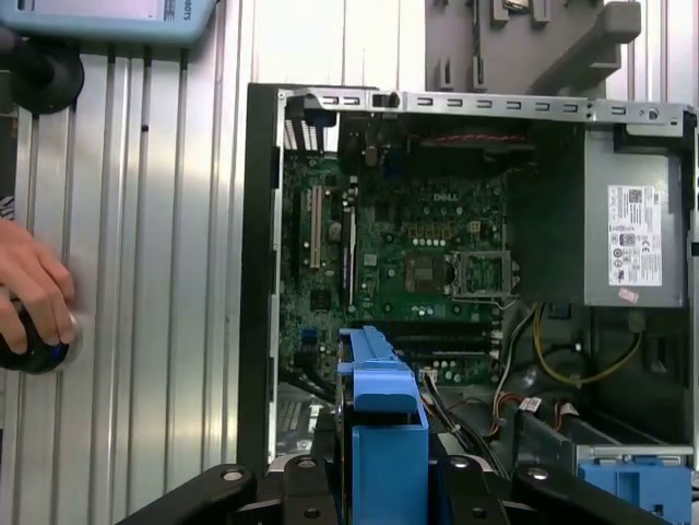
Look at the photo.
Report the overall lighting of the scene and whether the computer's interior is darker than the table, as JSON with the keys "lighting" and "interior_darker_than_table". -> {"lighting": "bright", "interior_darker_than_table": true}
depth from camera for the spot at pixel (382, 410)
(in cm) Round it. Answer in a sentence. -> Looking through the camera, the spot at pixel (382, 410) is about 12cm away.
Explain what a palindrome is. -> A palindrome is a word or phrase that reads the same forwards and backwards, such as "level".
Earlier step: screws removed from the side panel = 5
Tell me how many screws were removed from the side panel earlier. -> 5 screws
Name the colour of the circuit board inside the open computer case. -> Green
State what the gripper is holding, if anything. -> The gripper does not appear to be holding any object.
